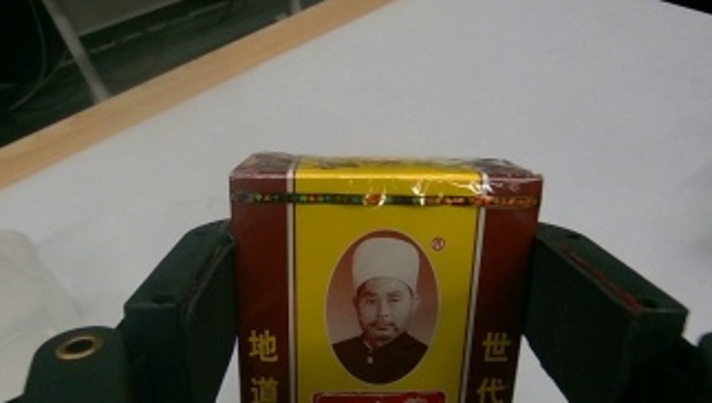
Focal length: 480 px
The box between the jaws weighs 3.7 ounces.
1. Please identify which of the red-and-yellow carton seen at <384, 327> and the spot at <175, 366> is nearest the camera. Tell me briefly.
The spot at <175, 366>, I think.
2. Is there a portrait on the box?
Yes, in an oval.
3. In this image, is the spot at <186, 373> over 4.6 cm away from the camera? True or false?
true
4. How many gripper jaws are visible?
Two jaws.
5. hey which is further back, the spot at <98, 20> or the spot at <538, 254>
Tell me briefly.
Looks like the spot at <98, 20>.
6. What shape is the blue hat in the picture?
The hat is white, not blue; it's tall and rounded.
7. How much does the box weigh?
The box weighs 3.7 ounces.
